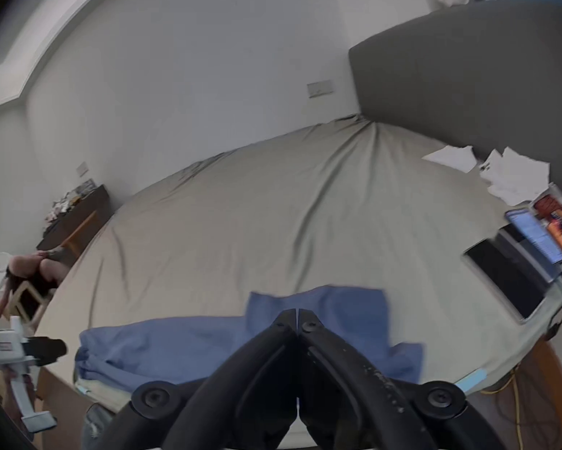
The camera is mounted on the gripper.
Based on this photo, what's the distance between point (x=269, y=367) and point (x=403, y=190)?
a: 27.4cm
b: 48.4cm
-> b: 48.4cm
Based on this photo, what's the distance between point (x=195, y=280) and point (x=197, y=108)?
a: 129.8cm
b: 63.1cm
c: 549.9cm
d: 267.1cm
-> a: 129.8cm
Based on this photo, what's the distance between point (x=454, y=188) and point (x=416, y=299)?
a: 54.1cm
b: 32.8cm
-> b: 32.8cm
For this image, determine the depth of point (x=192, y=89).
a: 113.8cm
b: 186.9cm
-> a: 113.8cm
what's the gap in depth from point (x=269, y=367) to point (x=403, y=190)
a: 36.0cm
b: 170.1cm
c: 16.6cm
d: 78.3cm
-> a: 36.0cm
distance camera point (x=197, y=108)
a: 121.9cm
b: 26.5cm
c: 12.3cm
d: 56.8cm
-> a: 121.9cm
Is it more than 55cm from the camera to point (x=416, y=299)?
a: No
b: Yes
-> a: No
